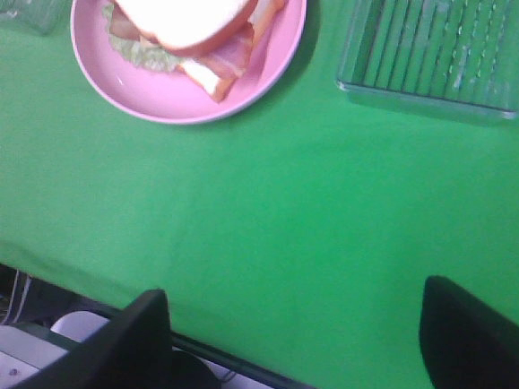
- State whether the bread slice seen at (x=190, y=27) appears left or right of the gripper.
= left
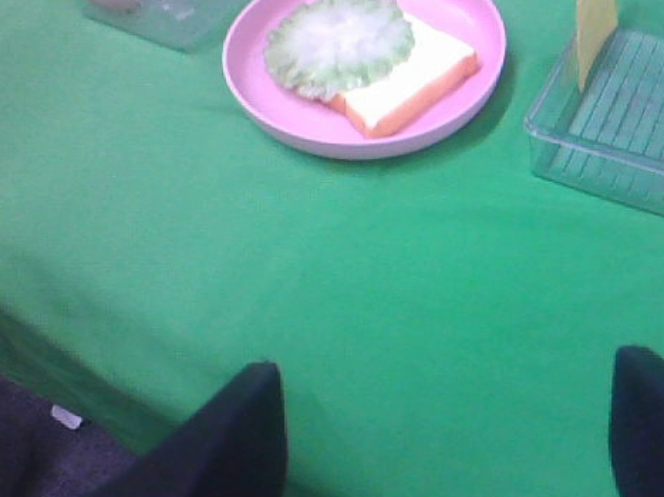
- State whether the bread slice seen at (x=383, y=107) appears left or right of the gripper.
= left
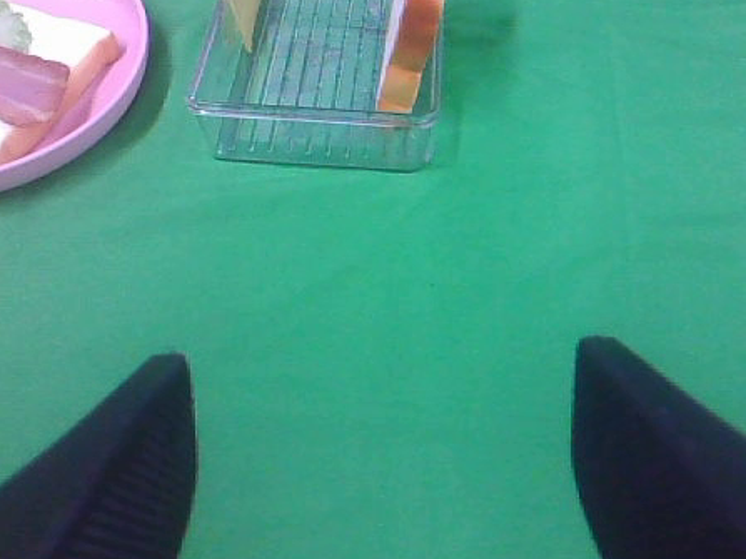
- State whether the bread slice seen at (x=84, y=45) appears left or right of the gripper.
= left
